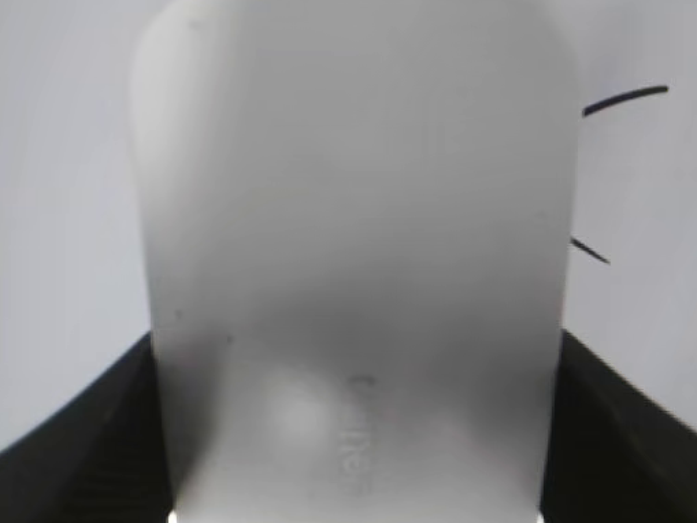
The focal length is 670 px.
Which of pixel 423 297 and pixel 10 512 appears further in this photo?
pixel 423 297

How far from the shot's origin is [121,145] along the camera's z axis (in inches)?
9.30

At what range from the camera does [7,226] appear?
24.2 centimetres

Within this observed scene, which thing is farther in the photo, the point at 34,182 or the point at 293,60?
the point at 34,182

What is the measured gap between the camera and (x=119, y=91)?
0.758ft

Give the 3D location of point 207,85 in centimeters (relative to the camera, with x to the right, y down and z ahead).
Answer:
(-1.9, -2.4, 9.2)

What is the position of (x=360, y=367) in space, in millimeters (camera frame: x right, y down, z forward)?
(2, 16, 103)

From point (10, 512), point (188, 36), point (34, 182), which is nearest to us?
point (10, 512)

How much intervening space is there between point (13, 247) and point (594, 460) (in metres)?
0.220

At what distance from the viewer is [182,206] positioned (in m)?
0.097

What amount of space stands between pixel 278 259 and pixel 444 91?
0.111ft

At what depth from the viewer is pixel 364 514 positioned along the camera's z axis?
111 millimetres

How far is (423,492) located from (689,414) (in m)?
0.207

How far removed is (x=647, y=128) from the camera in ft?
0.793

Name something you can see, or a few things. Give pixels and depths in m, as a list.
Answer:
- eraser [351, 267]: 0.099 m

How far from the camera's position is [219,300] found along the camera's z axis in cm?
10.0

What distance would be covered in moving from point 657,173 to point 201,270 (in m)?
0.203

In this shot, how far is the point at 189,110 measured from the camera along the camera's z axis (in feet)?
0.306
